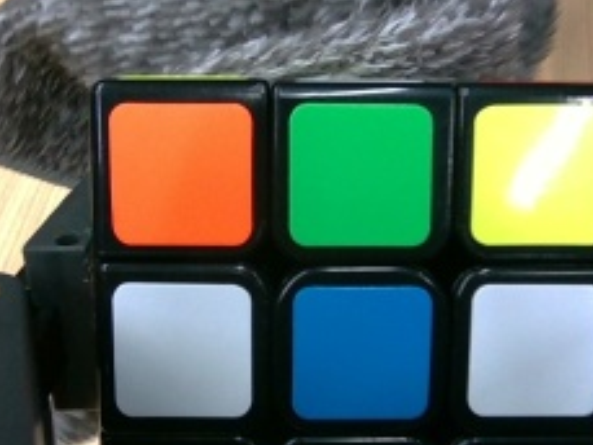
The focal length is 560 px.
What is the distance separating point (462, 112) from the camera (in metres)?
0.064

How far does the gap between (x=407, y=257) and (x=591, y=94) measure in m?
0.029

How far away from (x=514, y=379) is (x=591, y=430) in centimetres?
1.2

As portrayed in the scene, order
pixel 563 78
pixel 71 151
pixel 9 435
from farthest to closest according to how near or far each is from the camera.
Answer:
1. pixel 563 78
2. pixel 71 151
3. pixel 9 435

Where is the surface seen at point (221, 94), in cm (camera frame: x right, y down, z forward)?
(-0.9, -1.5, 6.3)

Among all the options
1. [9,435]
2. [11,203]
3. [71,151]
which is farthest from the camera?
[11,203]

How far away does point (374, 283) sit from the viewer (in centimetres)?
6.9

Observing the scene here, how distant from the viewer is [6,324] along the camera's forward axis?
0.066 meters

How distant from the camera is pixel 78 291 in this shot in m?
0.076

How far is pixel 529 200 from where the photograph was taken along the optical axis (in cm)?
6.7

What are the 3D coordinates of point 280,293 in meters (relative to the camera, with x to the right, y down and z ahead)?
(-0.002, 0.009, 0.069)

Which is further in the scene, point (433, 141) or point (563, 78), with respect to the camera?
point (563, 78)

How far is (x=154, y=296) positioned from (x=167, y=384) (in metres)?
0.011

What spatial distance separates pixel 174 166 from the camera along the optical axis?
6.5cm

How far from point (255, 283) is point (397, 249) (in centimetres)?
1.8

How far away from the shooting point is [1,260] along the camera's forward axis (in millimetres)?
240

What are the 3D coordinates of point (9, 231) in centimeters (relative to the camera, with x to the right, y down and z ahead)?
(-12.8, 0.4, 24.8)

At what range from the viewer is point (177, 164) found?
0.213 feet

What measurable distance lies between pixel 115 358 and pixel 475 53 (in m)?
0.089

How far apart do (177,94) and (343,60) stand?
2.05 inches

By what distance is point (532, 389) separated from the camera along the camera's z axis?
0.071 m

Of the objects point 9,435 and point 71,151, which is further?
point 71,151

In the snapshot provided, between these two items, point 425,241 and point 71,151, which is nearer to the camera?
point 425,241
